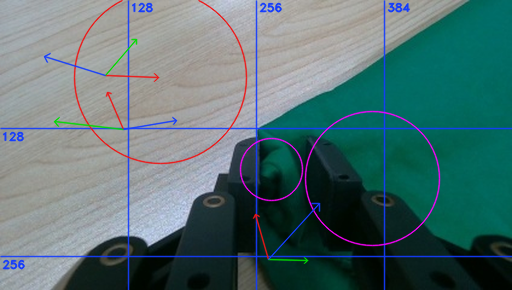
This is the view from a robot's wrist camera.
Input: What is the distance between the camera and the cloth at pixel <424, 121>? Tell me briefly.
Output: 10.8cm or so.
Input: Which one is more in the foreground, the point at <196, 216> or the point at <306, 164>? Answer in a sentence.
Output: The point at <196, 216> sits closer.
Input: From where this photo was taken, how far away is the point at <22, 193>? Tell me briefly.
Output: Around 10.3cm.
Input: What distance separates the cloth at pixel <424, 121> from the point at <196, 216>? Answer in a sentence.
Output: They're about 10.0cm apart.
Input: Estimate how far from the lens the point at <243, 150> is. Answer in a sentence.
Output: I'd estimate 9.0cm.
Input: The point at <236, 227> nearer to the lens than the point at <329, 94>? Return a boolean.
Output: true
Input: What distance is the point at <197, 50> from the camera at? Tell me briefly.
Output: About 13.2cm.
